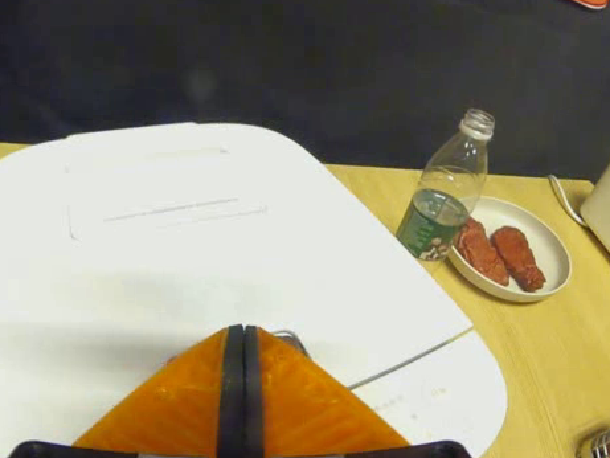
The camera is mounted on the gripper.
The range from the camera to the spot at x=95, y=11 is 0.478 metres.
Measured from the camera, the plastic bottle at x=447, y=195 is 0.369 metres away.
The distance between the camera and the spot at x=346, y=425 comes out to 0.096 metres.
From the lens, the spot at x=254, y=113 is about 0.637 metres away.
The distance separating the plastic bottle at x=447, y=195 and the spot at x=72, y=7 is roughly 0.579 metres.
The real-world distance between the spot at x=478, y=16 and the spot at x=95, y=11 is approximately 0.586 metres.
